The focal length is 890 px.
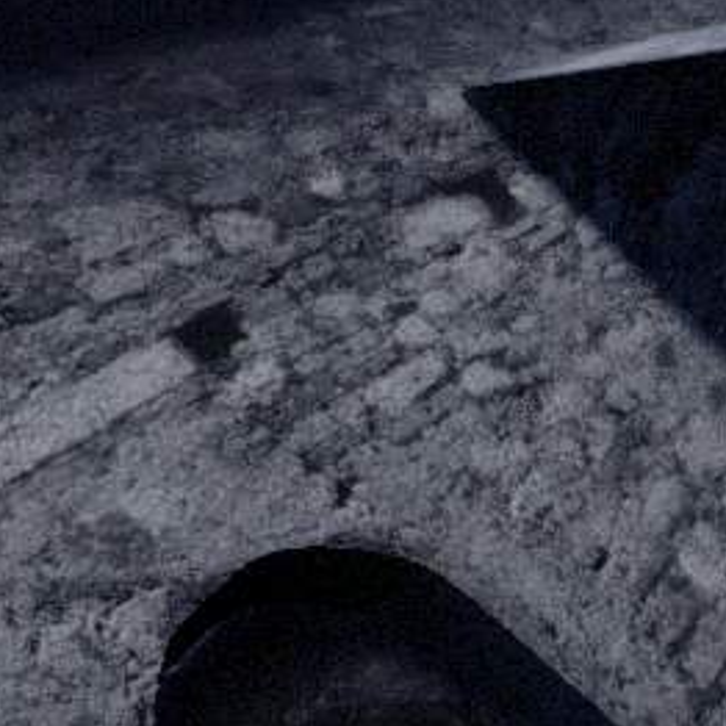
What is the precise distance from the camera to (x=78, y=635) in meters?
1.68

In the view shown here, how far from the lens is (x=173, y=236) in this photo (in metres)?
2.33

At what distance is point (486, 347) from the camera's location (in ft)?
7.94

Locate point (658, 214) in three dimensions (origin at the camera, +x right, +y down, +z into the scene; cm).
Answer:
(94, -46, 273)

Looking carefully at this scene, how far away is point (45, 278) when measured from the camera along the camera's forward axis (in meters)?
2.14

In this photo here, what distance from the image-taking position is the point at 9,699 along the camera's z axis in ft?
5.18

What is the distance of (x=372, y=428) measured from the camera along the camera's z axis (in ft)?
7.04

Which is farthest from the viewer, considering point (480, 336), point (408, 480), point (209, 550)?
point (480, 336)

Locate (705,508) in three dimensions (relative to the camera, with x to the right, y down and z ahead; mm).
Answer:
(952, 403, 2300)

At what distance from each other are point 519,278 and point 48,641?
5.25 ft

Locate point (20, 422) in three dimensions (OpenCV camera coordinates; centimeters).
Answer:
(-66, 13, 191)

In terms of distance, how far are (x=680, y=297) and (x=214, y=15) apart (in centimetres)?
166

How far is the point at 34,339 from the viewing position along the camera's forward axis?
204cm

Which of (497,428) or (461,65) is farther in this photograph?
(461,65)

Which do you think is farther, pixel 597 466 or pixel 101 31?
pixel 101 31

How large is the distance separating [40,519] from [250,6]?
1.86 meters

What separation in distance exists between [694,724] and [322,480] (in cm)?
103

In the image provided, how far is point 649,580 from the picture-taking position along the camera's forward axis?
2099 mm

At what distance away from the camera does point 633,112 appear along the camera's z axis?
8.71 ft

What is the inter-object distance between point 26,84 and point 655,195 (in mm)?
1743

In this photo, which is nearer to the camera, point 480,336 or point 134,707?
point 134,707

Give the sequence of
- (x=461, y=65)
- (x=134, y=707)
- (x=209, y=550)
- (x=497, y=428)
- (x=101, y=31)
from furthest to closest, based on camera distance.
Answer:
(x=461, y=65) → (x=101, y=31) → (x=497, y=428) → (x=209, y=550) → (x=134, y=707)

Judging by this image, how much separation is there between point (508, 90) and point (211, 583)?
6.25 feet
